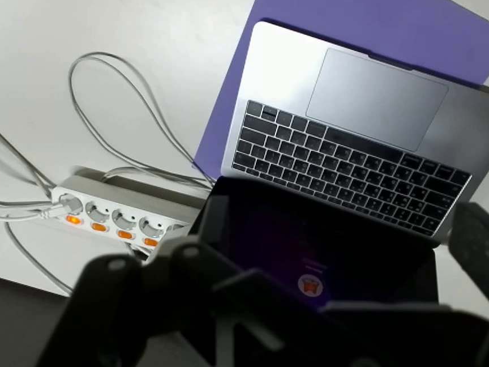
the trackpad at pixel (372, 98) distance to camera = 46.9 centimetres
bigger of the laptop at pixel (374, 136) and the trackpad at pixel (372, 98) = the laptop
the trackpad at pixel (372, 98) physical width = 8.3 centimetres
